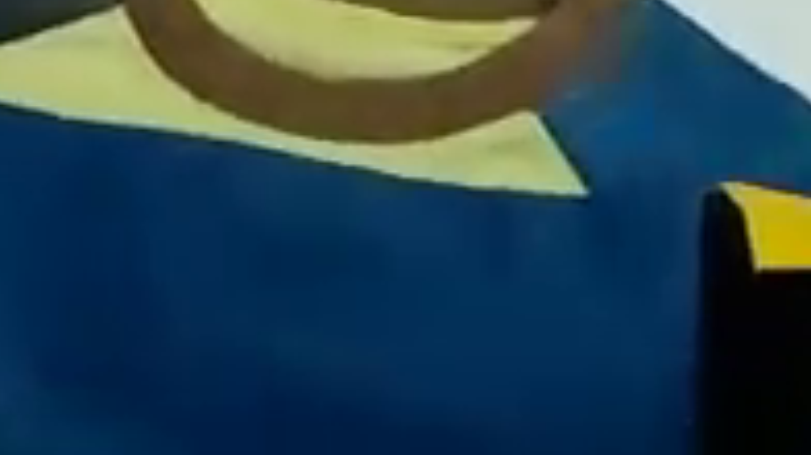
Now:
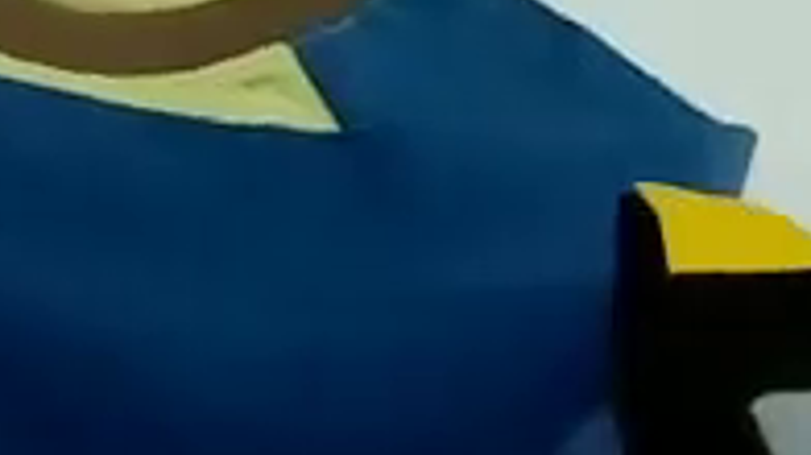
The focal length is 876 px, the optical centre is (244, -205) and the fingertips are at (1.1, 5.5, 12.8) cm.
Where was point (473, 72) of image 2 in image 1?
[704, 136]
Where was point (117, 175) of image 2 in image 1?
[353, 234]
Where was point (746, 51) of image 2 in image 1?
out of view
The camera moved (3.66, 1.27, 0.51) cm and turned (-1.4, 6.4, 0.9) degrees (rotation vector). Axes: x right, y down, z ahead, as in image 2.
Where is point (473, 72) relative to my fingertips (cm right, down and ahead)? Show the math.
Match in image 1: (704, 136)
Lens distortion: too large to triangulate
Depth by eye ~ 17.7 cm
Right of the camera ~ 4.9 cm
Down from the camera ~ 6.0 cm
Offset = (right, down, depth) - fingertips = (4.9, 6.0, 17.7) - (1.1, 5.5, 12.8) = (3.8, 0.5, 4.9) cm
Between the fingers? no
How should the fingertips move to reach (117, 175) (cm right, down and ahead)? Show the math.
Match in image 1: (353, 234)
Lens distortion: too large to triangulate
Depth by eye ~ 16.2 cm
Right of the camera ~ -2.5 cm
Down from the camera ~ 7.6 cm
Offset = (right, down, depth) - fingertips = (-2.5, 7.6, 16.2) - (1.1, 5.5, 12.8) = (-3.6, 2.1, 3.4) cm
Between the fingers? no
